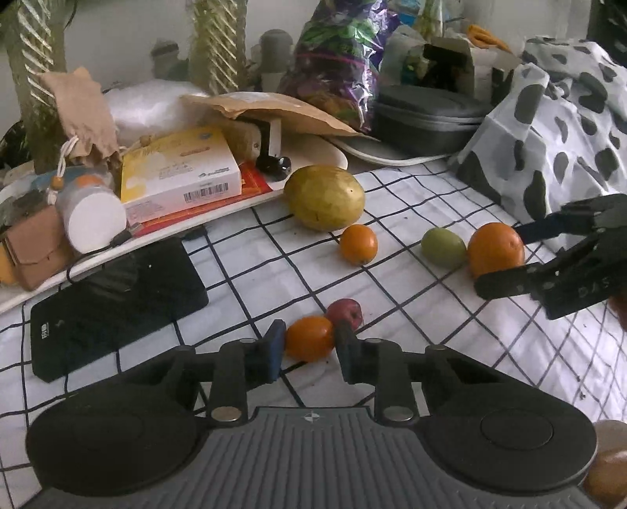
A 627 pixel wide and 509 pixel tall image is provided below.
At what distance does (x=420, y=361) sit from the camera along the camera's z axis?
0.306 ft

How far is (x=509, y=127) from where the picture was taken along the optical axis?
28.1 cm

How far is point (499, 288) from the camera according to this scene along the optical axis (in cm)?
16.0

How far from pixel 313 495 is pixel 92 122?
0.300 meters

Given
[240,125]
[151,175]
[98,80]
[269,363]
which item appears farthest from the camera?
[98,80]

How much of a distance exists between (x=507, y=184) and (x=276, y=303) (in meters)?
0.314

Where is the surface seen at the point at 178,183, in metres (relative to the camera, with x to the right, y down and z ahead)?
(-0.113, -0.066, 0.224)

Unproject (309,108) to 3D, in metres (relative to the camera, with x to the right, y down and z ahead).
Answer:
(-0.002, -0.152, 0.263)

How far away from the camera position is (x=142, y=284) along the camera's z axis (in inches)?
7.15

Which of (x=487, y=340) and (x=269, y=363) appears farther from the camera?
(x=487, y=340)

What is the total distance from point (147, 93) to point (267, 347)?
1.072ft

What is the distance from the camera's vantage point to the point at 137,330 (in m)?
0.163

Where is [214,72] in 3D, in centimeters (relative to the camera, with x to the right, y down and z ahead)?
(-11.8, -23.0, 28.8)

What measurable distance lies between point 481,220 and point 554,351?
161mm

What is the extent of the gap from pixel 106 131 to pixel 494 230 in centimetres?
34.9

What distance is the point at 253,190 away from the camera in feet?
0.864

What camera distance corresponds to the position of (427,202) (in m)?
0.286

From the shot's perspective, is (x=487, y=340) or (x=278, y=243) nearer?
(x=487, y=340)

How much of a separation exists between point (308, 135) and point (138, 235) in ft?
0.764

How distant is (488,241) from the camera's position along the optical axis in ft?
0.633

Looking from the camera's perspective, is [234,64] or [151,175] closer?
[151,175]

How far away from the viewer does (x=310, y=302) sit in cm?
19.5

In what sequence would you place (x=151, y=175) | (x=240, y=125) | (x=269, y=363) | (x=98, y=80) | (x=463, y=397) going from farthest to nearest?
(x=98, y=80)
(x=240, y=125)
(x=151, y=175)
(x=269, y=363)
(x=463, y=397)
